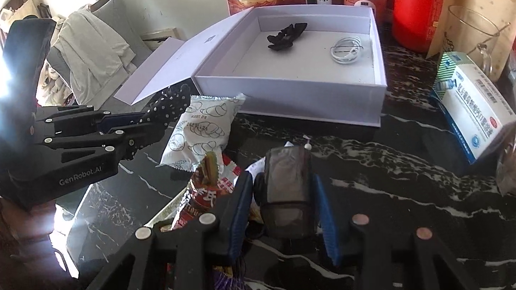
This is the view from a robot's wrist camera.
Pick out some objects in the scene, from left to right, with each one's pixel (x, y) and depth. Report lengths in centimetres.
1. white snack packet: [204, 126]; 22.6 cm
2. red snack packet: [205, 185]; 15.7 cm
3. white cardboard box: [232, 57]; 33.6 cm
4. black hair clip: [285, 39]; 36.2 cm
5. white coiled cable: [346, 50]; 33.7 cm

